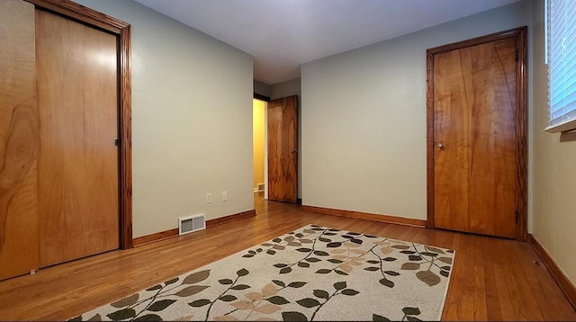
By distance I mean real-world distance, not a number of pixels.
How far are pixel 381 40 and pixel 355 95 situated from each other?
714 millimetres

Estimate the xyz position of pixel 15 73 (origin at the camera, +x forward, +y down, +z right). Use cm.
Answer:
(164, -59, -184)

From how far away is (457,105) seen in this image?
8.43 ft

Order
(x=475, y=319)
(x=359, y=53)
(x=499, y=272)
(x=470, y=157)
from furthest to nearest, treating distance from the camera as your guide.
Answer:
(x=359, y=53), (x=470, y=157), (x=499, y=272), (x=475, y=319)

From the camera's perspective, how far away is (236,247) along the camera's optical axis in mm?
2156

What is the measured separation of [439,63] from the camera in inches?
105

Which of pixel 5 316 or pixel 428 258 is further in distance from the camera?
pixel 428 258

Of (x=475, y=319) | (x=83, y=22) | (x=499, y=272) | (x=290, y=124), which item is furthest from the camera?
(x=290, y=124)

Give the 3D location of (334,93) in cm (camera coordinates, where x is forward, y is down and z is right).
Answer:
(344, -95, 66)

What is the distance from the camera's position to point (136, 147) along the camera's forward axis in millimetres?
2227

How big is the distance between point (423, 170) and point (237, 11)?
261cm

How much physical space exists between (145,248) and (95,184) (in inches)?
27.1

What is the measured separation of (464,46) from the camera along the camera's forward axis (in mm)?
2527

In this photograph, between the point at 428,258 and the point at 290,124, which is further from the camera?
the point at 290,124

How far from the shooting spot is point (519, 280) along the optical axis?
1.55 m

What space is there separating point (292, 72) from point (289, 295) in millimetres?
3611

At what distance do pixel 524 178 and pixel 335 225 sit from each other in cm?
186

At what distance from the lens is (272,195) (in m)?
4.78

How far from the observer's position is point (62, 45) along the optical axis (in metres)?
1.88

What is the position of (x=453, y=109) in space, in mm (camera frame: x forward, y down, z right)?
(2592, -554, 1767)

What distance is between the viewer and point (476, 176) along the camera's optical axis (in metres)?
2.48

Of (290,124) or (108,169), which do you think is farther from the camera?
(290,124)

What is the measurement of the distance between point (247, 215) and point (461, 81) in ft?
9.71
